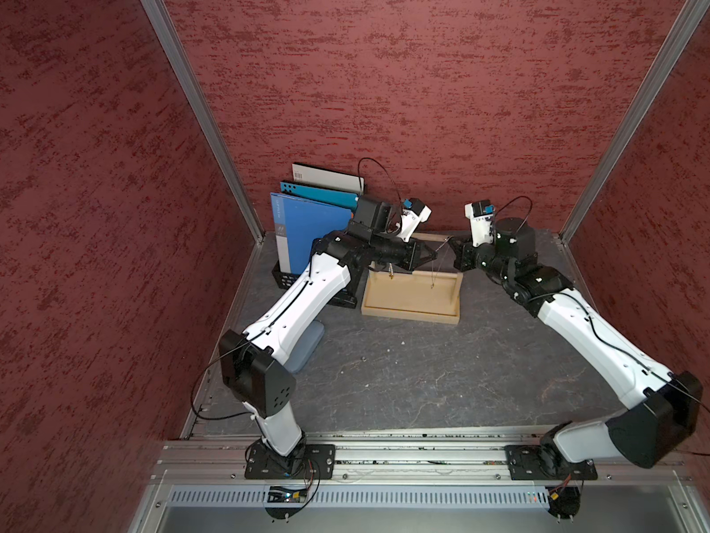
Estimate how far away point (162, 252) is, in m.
0.763
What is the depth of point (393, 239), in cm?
66.0
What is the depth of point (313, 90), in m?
0.856
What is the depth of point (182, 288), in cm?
83.4
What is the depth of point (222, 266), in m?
1.032
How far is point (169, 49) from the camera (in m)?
0.767
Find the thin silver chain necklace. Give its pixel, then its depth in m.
(433, 275), 0.934 m
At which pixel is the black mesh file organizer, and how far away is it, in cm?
(345, 298), 102.5 cm
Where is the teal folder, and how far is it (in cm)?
(348, 200), 93.4 cm
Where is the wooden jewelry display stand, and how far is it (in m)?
(433, 296), 1.045 m
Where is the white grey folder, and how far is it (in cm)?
(314, 176), 100.8 cm
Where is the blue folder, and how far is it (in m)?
(296, 219), 0.901 m
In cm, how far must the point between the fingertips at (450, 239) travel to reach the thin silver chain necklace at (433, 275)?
19.3
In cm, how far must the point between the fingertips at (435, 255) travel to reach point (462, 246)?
9.5
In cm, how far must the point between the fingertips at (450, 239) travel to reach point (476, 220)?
11.0
